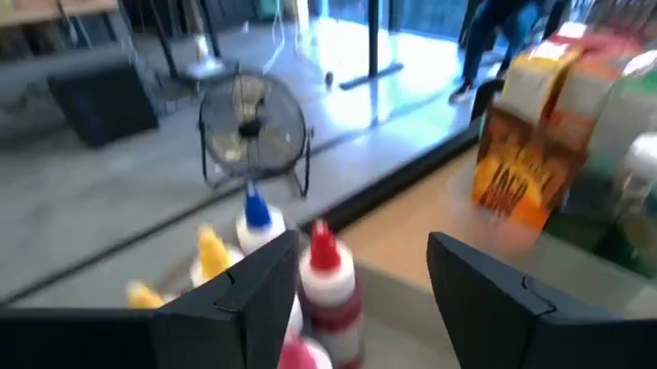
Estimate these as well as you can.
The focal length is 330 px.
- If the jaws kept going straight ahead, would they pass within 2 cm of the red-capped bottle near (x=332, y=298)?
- no
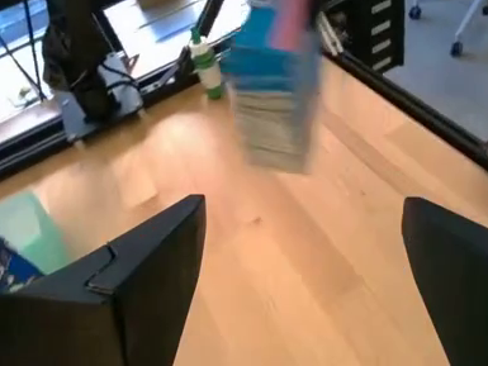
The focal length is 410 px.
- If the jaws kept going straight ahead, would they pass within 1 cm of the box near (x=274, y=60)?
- no
